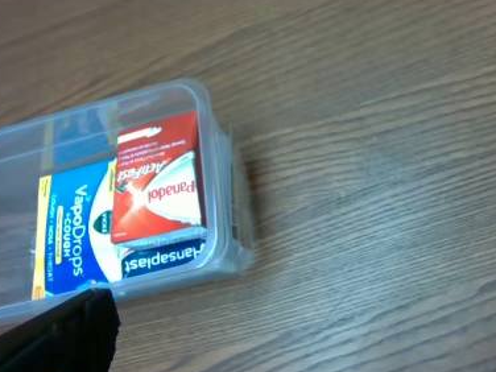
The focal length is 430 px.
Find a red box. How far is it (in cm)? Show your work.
Pixel: (157, 209)
Edges: (150, 123), (159, 245)
Size in the image = sqrt((159 - 150)**2 + (245 - 123)**2) = 122 px
Physical size ~ 9.1 cm
Depth = focal length * physical size / size in the image = 430 * 9.1 / 122 = 32.1 cm
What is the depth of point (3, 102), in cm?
45.8
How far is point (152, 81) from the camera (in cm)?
42.6
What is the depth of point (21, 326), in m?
0.073
